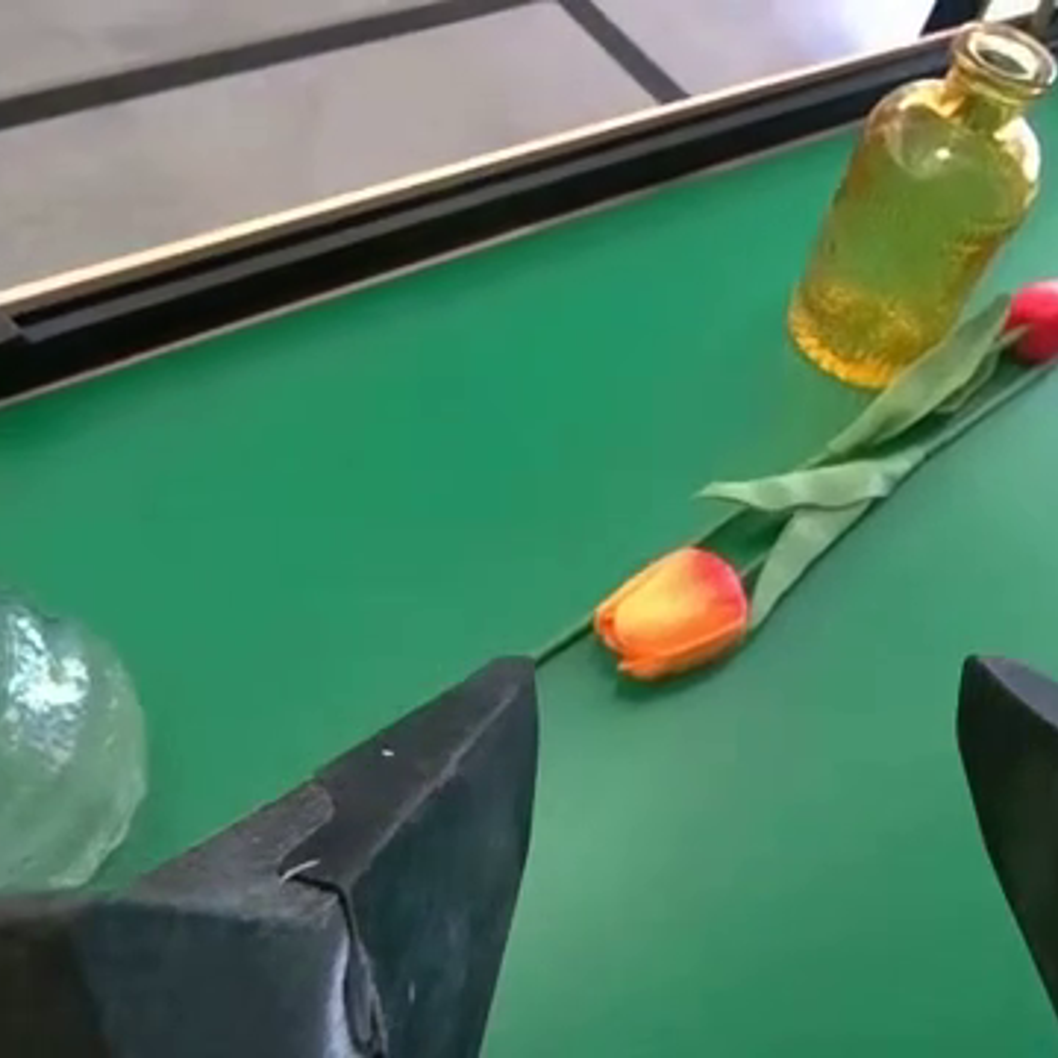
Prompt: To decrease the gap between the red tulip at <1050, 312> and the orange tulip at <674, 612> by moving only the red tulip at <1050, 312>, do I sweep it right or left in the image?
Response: left

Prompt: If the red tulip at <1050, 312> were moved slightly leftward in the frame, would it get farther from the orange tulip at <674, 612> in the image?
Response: no

